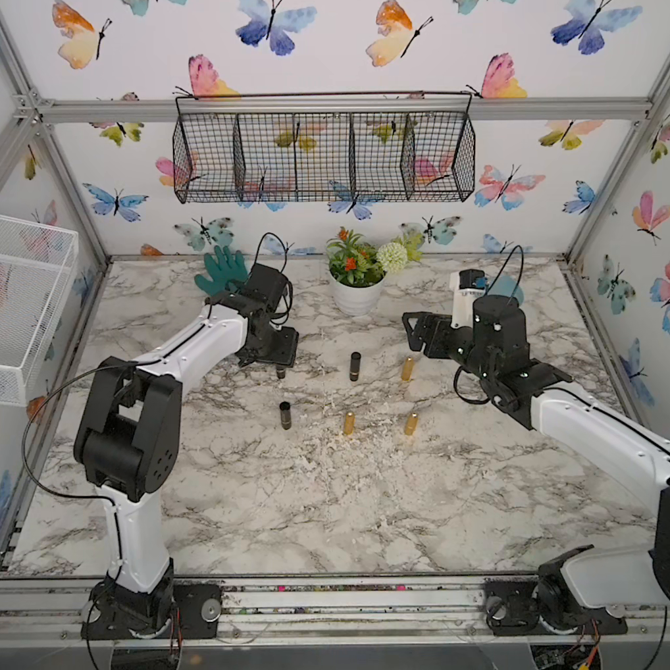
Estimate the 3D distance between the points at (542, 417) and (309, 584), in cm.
45.5
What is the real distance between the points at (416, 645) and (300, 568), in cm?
20.0
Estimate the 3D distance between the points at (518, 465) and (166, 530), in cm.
63.2
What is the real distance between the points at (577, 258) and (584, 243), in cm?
5.0
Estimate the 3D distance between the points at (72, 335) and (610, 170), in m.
1.254
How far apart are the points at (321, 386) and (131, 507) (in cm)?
51.2
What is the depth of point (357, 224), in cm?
120.3
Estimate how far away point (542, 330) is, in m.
1.099
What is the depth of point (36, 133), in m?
0.955
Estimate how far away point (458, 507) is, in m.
0.855
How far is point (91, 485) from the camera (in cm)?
54.5
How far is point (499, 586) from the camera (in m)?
0.772
